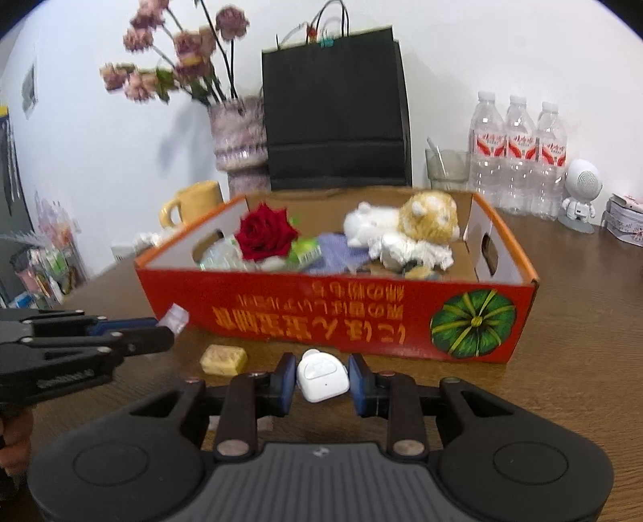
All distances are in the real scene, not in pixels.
Distance from the spot at column 147, row 393 to the spot at column 428, row 331? Answer: 21.8 cm
Distance from the spot at column 90, row 220 to the spot at column 312, row 295? Answer: 145.7 cm
Distance from the spot at column 490, row 374 to the spot at column 461, row 316? Answer: 5.6 cm
